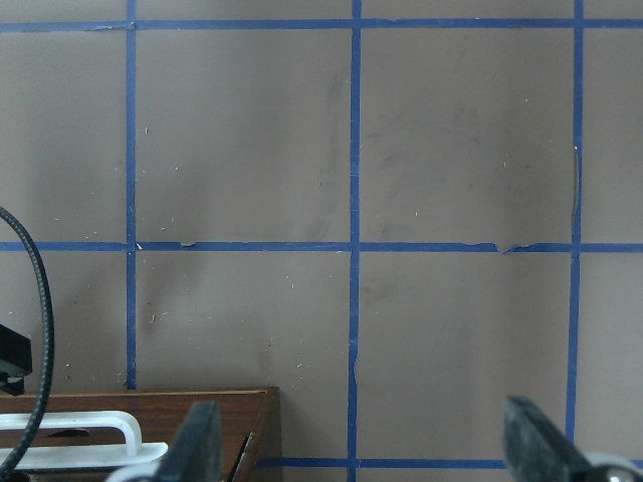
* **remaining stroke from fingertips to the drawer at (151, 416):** 29 centimeters
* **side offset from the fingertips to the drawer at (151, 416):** 19 centimeters to the left
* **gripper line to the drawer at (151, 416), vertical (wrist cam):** 15 centimeters down
